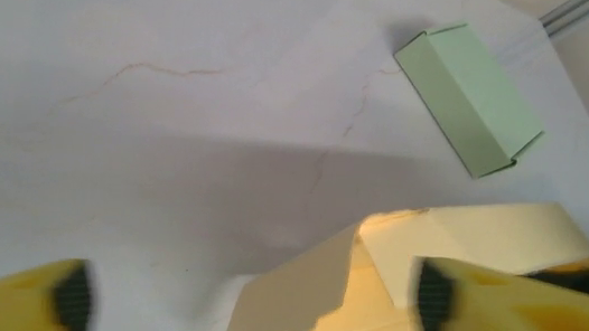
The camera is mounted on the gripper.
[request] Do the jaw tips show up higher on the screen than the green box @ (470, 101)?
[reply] no
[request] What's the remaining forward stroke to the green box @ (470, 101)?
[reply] 31.3 cm
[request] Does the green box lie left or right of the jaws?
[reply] right
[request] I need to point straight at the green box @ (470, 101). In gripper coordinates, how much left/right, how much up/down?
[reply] 20.8 cm to the right; 9.5 cm down
